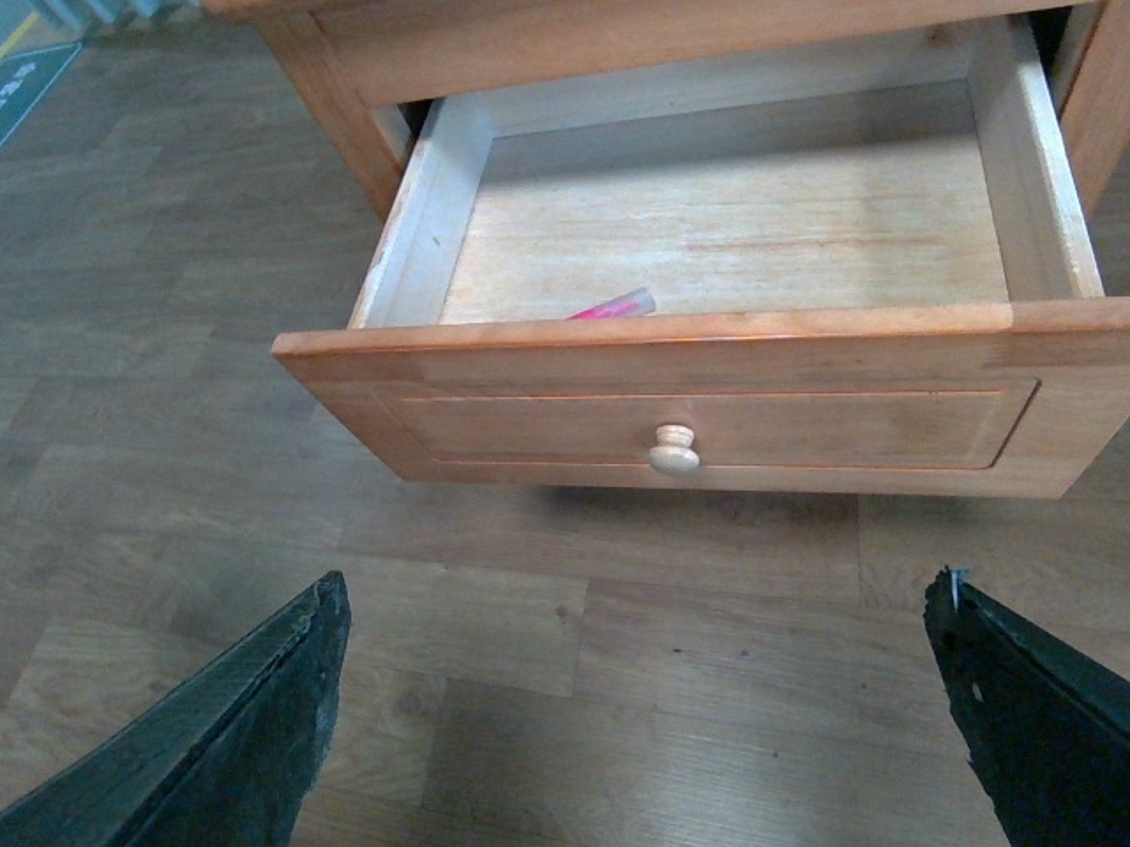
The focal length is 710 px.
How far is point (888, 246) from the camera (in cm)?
40.3
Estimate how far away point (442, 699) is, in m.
0.65
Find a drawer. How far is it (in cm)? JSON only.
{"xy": [844, 219], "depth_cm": 42.0}
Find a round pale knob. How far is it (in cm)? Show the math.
Location: (673, 457)
Edge pixels: (673, 426), (673, 473)
Size in the image = 473 − 426 = 47 px
True size ≈ 2.3 cm
Distance = focal length × true size ÷ size in the image = 710 × 2.3 ÷ 47 = 34.7 cm
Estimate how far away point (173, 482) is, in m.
0.88
